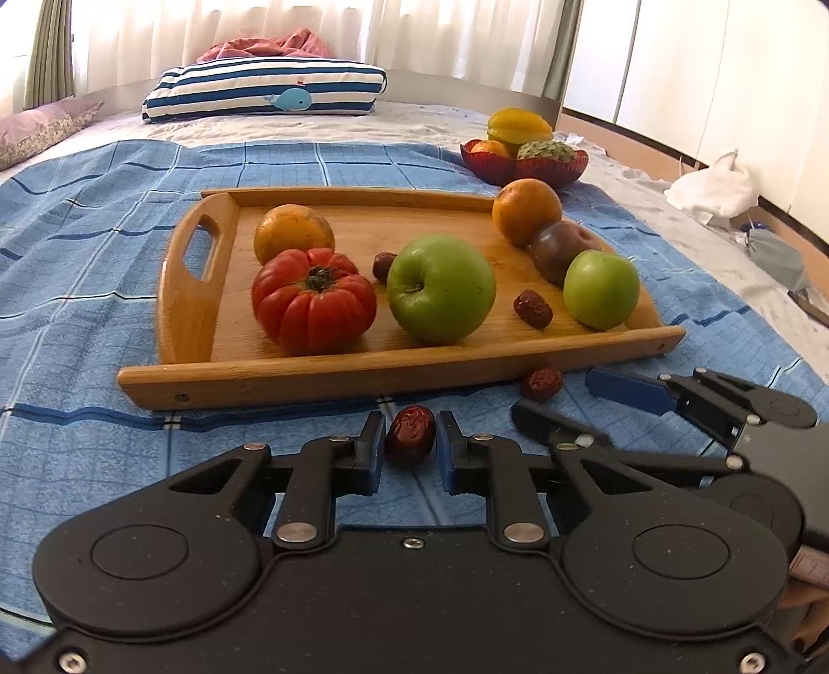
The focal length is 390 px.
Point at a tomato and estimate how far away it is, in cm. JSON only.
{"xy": [312, 300], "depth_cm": 17.9}
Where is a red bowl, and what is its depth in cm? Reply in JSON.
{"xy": [493, 169], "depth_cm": 55.2}
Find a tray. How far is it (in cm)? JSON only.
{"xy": [252, 373], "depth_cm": 15.9}
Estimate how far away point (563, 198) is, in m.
0.580
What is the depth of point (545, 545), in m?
0.056
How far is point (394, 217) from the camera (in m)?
0.366
